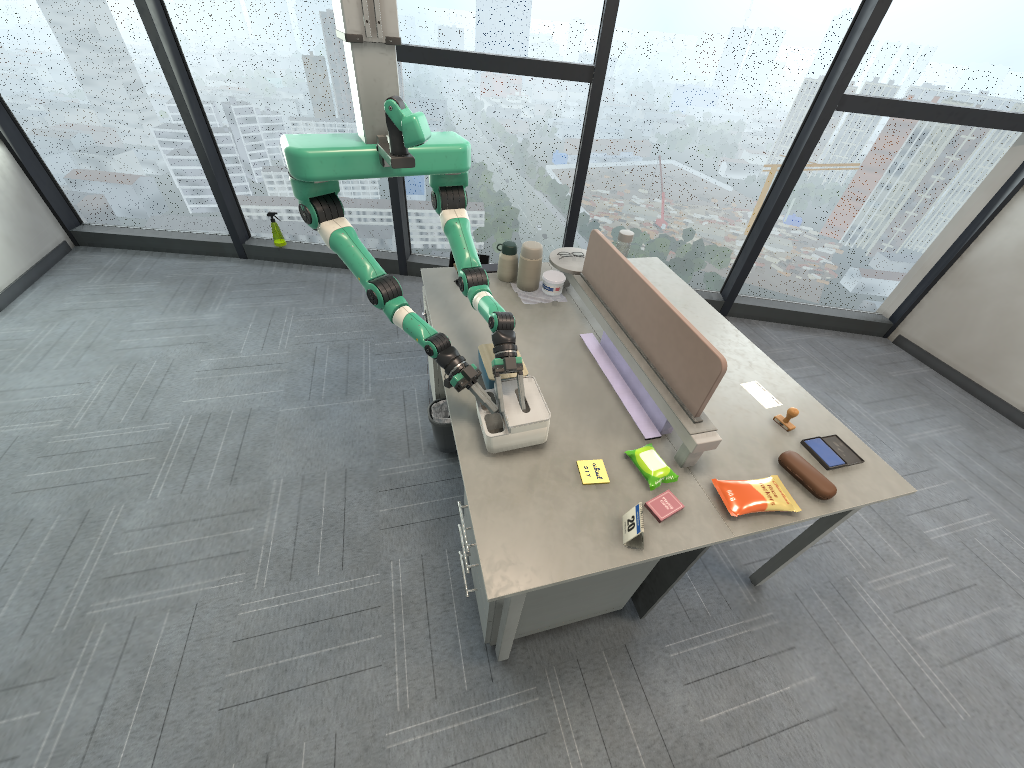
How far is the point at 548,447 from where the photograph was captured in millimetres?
1171

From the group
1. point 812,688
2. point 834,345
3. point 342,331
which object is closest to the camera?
point 812,688

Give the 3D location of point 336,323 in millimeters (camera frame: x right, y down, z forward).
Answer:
(-1217, -420, 2768)

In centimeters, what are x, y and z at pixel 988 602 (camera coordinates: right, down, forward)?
(202.8, 93.0, 169.9)

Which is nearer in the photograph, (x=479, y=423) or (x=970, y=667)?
(x=479, y=423)

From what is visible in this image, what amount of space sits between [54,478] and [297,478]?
1034 millimetres

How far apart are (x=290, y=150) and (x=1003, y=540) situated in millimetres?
3354

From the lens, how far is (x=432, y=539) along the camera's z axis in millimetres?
1708

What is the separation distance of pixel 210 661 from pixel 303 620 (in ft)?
0.945

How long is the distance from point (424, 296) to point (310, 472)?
99.7 centimetres

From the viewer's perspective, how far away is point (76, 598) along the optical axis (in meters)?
1.446

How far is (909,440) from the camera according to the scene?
2373 mm

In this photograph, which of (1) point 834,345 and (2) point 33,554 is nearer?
(2) point 33,554

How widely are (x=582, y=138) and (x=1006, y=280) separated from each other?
9.292 ft

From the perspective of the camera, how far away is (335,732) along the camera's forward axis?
1239 mm

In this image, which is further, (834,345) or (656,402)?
(834,345)

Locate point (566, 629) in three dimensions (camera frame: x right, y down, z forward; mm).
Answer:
(205, 921, 1498)

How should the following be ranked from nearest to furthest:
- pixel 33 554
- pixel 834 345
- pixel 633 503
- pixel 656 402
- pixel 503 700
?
pixel 633 503 < pixel 656 402 < pixel 503 700 < pixel 33 554 < pixel 834 345

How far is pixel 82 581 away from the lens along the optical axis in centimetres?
148.7

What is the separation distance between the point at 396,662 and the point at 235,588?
68.6cm

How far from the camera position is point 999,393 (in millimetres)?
2618

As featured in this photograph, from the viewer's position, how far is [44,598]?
56.62 inches

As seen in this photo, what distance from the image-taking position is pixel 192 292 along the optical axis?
2903mm
